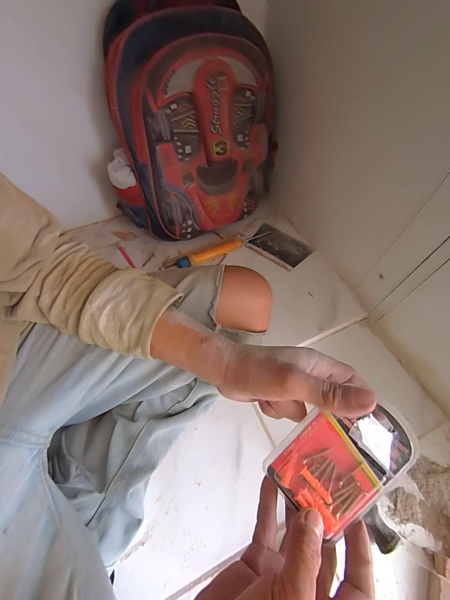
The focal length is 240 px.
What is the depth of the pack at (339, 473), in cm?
21.4
